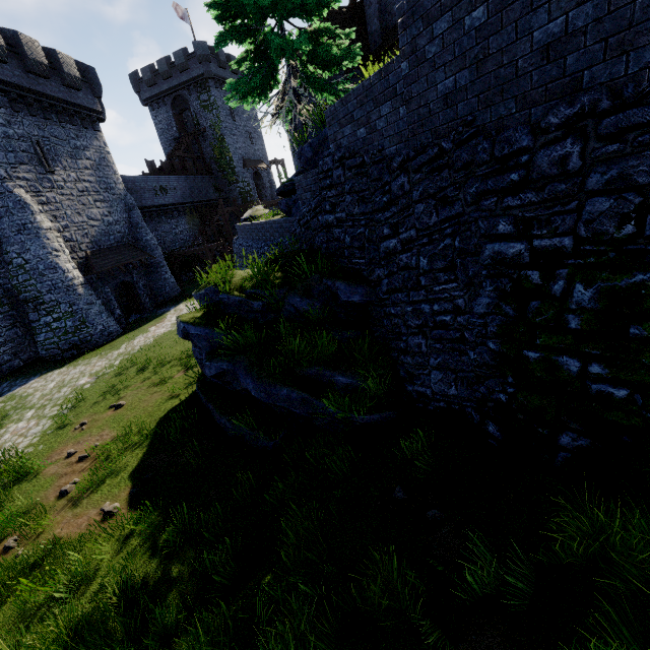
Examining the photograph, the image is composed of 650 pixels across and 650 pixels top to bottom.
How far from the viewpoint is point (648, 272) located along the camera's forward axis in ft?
10.6

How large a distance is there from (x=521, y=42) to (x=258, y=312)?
22.4 feet

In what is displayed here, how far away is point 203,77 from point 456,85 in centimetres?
4317

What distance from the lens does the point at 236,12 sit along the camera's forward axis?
10.3m

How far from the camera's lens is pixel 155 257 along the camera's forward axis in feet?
84.7

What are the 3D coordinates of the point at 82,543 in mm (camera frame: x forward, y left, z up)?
(6559, 4888, -4417)

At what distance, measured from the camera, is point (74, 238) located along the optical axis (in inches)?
796

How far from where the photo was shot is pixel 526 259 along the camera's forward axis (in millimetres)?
4285

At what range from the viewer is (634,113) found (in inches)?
122

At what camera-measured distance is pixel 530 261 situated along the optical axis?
168 inches

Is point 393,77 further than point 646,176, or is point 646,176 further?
point 393,77

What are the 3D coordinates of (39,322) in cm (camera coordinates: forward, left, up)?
(1861, 1637, 15)

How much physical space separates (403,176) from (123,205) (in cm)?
2615

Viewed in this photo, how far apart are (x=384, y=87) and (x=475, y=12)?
6.71ft

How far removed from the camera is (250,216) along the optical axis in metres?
23.7

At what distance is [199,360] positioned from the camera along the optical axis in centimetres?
1012

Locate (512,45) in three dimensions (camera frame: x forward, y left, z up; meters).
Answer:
(3.91, -2.25, 3.36)

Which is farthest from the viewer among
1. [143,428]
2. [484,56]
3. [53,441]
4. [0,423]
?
[0,423]

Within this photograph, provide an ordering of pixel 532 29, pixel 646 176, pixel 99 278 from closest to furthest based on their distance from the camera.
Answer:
pixel 646 176 < pixel 532 29 < pixel 99 278

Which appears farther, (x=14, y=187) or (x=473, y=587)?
(x=14, y=187)

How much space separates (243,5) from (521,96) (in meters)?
10.6

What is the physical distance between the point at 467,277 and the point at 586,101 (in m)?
2.41

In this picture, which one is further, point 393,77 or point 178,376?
point 178,376
